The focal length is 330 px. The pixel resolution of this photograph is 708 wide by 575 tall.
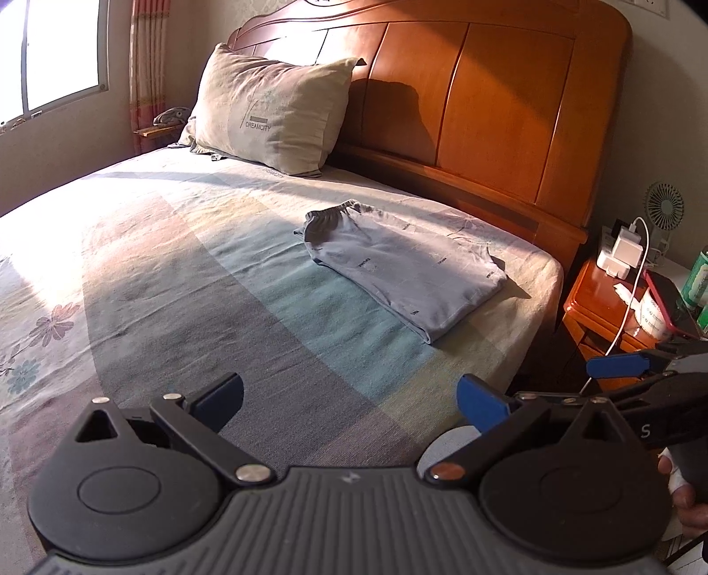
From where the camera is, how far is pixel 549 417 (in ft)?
0.249

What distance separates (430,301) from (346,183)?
1.632 ft

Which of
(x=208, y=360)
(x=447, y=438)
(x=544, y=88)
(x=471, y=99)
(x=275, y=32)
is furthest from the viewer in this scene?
(x=275, y=32)

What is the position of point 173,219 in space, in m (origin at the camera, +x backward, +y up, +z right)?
(-0.633, 0.174, -0.387)

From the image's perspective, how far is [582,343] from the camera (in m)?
0.445

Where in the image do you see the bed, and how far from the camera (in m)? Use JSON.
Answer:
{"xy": [177, 274], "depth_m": 0.478}

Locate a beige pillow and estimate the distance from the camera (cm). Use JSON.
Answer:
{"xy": [270, 111], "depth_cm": 77.9}

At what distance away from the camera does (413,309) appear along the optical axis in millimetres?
411

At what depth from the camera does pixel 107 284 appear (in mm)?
449

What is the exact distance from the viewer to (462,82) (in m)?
0.597

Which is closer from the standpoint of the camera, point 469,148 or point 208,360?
point 208,360

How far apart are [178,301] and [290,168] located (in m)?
0.553

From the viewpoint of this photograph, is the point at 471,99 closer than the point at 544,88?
No

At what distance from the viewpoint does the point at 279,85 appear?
0.755m

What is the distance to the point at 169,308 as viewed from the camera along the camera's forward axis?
0.413 metres

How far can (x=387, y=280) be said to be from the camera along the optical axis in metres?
0.454

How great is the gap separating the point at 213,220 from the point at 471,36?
0.722m

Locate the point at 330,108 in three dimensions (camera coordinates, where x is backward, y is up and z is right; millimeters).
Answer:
(-754, 493, -52)

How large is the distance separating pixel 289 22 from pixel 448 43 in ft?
2.551
